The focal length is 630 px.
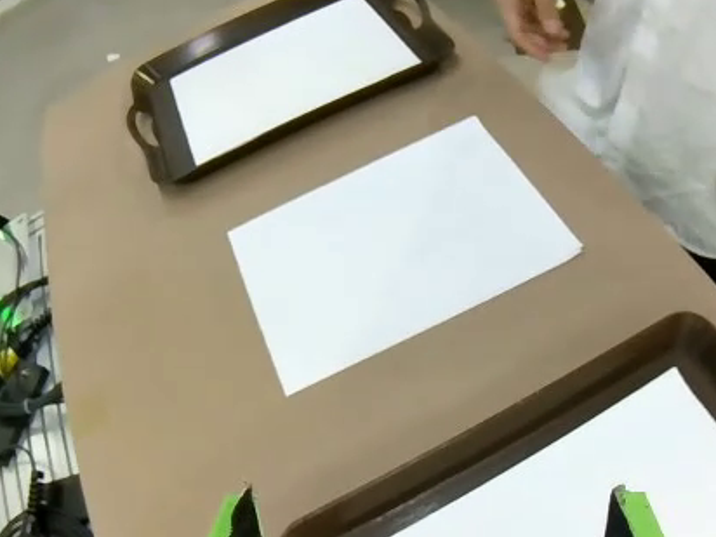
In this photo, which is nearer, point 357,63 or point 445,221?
point 445,221

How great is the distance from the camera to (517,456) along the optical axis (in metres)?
0.452

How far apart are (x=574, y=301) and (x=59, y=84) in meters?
2.987

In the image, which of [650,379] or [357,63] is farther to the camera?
[357,63]

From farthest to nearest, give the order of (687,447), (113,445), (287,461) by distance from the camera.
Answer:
1. (113,445)
2. (287,461)
3. (687,447)

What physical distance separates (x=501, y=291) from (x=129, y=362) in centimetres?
36.7

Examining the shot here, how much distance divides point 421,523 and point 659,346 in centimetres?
23.8

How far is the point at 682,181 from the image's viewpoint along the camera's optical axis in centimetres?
62.2

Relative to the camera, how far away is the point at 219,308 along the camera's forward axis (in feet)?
1.984

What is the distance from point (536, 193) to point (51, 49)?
3.331m

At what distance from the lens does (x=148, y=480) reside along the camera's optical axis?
51.9 cm

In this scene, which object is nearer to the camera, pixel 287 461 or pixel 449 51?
pixel 287 461

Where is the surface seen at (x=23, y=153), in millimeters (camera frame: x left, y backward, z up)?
(1519, -2537, 535)

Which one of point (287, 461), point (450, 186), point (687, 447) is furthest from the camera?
point (450, 186)

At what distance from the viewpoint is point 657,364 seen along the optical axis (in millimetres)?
462

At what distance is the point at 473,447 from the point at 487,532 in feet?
0.215

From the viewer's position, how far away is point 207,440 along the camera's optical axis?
0.527 metres

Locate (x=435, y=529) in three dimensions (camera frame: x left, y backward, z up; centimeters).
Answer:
(-5.5, -43.4, -19.3)

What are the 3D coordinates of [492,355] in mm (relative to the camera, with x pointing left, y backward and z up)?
(-112, -512, -72)

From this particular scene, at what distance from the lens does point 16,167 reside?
2.494 m

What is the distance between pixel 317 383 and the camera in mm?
535

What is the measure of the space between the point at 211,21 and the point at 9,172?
2.055 m

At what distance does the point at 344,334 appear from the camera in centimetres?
55.5
